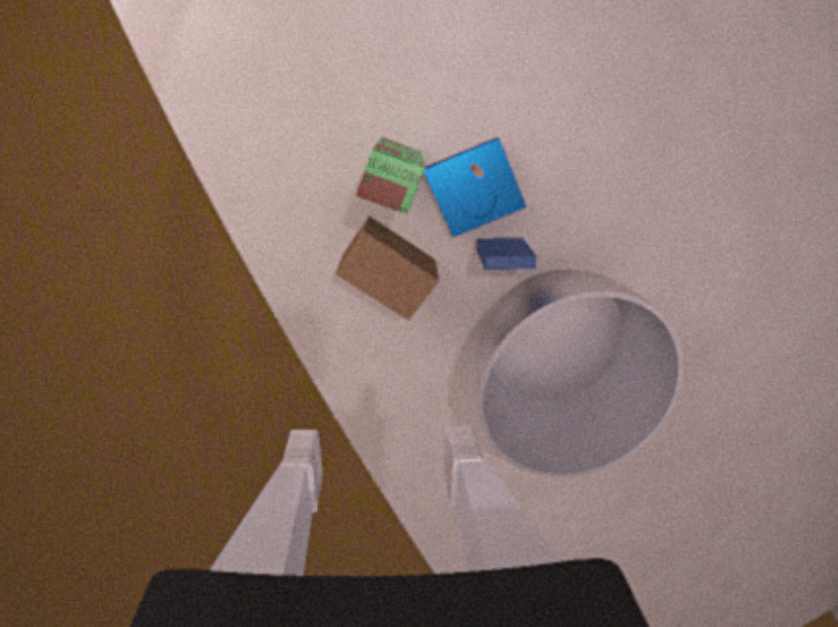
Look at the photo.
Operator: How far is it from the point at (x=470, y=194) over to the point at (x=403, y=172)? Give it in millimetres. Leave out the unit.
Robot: 109
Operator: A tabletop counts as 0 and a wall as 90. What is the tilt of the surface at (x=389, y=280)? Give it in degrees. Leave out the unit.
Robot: 0
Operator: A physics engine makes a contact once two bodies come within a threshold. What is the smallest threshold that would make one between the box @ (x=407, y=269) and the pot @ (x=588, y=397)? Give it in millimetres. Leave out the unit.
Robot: 52
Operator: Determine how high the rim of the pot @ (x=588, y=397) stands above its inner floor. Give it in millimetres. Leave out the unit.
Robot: 87
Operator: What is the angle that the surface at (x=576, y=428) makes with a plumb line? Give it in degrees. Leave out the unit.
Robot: 11
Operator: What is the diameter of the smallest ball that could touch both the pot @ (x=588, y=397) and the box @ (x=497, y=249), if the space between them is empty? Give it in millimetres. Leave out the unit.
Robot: 12
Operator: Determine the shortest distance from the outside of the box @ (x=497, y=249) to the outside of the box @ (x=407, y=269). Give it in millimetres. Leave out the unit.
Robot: 34
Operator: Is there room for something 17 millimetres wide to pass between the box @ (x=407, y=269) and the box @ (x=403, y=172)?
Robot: Yes
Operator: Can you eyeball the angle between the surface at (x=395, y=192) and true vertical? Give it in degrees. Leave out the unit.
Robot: 90
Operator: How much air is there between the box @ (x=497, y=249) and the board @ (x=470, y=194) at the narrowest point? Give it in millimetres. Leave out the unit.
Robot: 11
